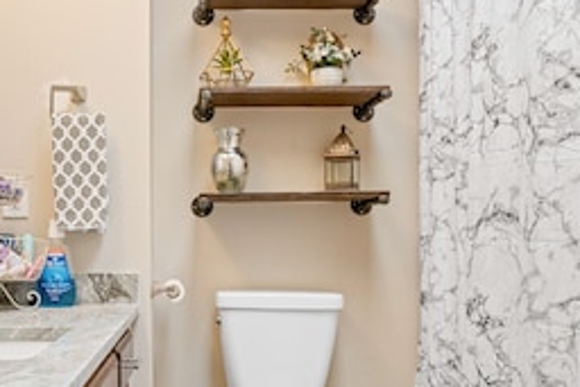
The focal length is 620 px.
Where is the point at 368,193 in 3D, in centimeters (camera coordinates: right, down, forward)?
(25, 1, 225)

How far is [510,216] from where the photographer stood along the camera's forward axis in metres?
1.67

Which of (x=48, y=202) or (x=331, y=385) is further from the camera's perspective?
(x=331, y=385)

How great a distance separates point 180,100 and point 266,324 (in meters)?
0.90

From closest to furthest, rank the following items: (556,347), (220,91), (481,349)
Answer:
(556,347), (481,349), (220,91)

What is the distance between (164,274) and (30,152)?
0.67m

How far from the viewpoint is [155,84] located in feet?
7.68

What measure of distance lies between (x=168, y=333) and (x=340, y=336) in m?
0.66

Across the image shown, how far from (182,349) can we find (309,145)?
0.91 meters

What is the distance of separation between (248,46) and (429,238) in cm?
98

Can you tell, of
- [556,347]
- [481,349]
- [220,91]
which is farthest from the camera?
[220,91]

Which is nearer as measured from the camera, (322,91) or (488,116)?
(488,116)

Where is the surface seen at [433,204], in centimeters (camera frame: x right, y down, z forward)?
(46, 5, 217)

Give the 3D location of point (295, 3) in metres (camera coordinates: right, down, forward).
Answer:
(0.00, -0.69, 2.38)

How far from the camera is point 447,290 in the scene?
2038 mm

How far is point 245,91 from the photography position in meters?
2.17

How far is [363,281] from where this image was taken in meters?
2.42

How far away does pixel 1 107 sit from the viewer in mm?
1960

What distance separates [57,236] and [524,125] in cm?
134

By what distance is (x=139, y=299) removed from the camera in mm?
1974

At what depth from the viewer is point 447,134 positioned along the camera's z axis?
82.3 inches

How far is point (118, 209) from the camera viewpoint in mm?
1994

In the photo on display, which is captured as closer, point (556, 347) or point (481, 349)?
point (556, 347)
